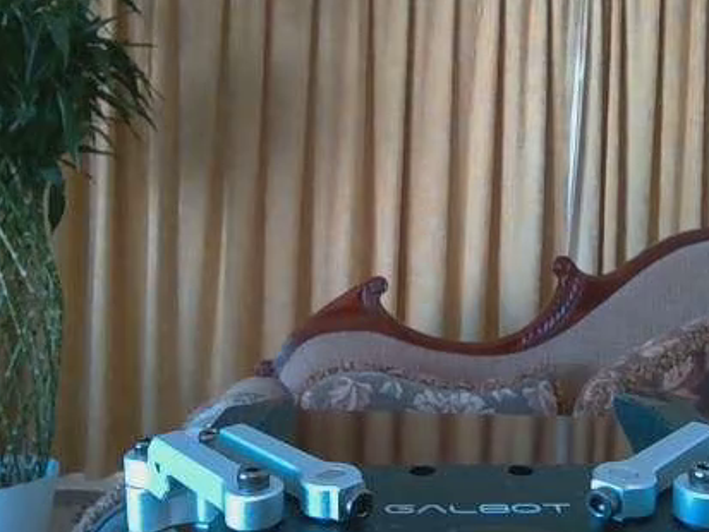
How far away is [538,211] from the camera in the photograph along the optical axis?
2471mm

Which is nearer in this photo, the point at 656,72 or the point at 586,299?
the point at 586,299

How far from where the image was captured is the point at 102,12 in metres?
2.539

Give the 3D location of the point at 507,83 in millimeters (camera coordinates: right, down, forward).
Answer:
(574, -688, 2485)

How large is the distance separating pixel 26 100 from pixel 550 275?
5.830 ft

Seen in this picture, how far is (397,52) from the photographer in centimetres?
250.4

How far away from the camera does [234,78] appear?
2551 millimetres

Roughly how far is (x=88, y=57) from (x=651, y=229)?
2.014m

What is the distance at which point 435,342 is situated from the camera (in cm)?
201.9

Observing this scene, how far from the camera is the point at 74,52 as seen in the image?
1859 mm

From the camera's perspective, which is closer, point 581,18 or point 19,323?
point 19,323

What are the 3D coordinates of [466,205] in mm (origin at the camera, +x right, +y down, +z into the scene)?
(421, -230, 2517)

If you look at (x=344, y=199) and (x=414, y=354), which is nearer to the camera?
(x=414, y=354)

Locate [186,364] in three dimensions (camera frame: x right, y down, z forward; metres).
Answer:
(-0.625, 0.369, 2.621)

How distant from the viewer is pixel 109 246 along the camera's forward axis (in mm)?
2596

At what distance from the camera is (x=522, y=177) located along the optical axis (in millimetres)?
2475

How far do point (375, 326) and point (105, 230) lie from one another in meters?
1.180

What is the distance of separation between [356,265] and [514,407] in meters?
0.986

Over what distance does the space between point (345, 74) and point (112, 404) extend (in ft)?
4.926

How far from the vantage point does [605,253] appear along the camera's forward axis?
2500 millimetres

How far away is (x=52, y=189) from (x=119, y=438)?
1.011 metres
